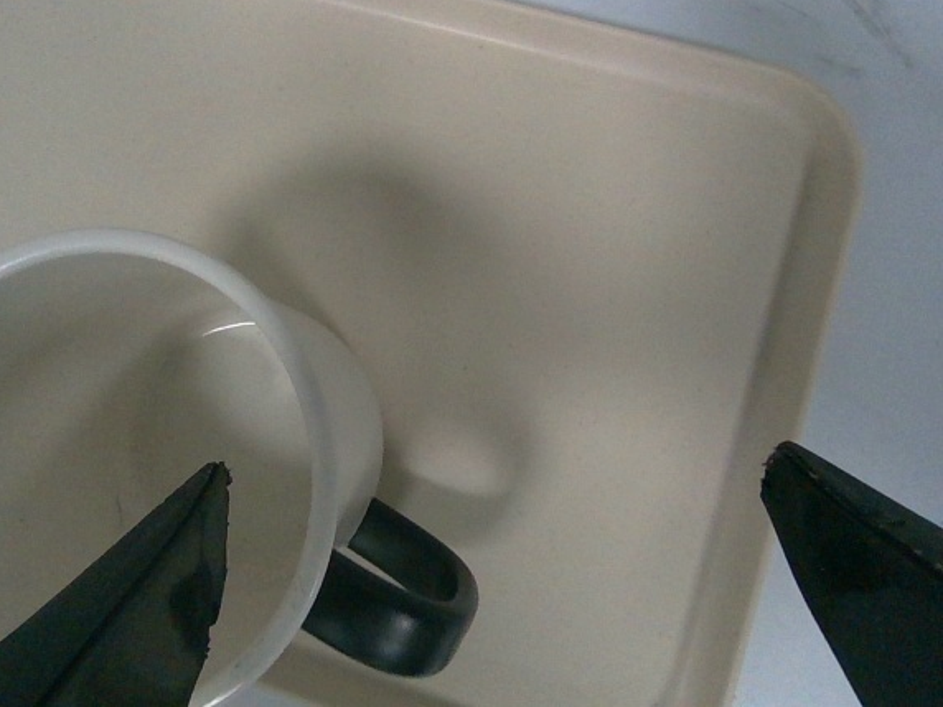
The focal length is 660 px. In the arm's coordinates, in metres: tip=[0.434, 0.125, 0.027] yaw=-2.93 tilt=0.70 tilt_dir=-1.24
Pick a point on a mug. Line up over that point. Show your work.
Mug: pixel (103, 361)
Going straight down, the gripper lands at: (473, 448)
Gap right in the picture: about -0.105 m
Gap up in the picture: about 0.024 m
Picture right, in the arm's axes = (cos(yaw), sin(yaw)) = (cos(-2.93), sin(-2.93)) = (-0.978, -0.210)
Picture up, in the arm's axes = (-sin(yaw), cos(yaw)) = (0.210, -0.978)
Move = gap right * picture right + gap up * picture up = -0.105 * (-0.978, -0.210) + 0.024 * (0.210, -0.978) = (0.108, -0.001) m
Goal = tip + move = (0.434, 0.125) + (0.108, -0.001) = (0.542, 0.124) m
Length of the move = sqrt(0.108^2 + (-0.001)^2) = 0.108 m
Already lined up (within 0.02 m)? 0.108 >= 0.02, so no
